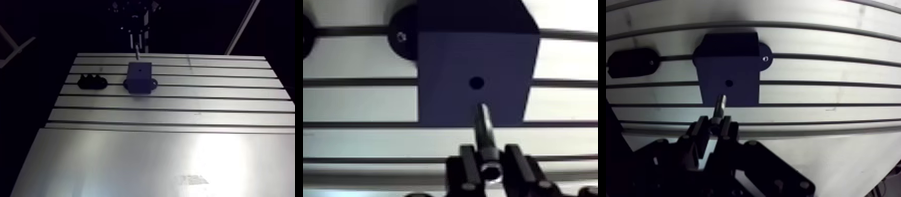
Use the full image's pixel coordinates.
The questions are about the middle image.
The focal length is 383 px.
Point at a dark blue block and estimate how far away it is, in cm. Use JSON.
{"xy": [477, 56], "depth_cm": 22.8}
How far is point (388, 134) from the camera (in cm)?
36.7
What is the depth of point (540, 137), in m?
0.372
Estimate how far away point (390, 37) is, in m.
0.286
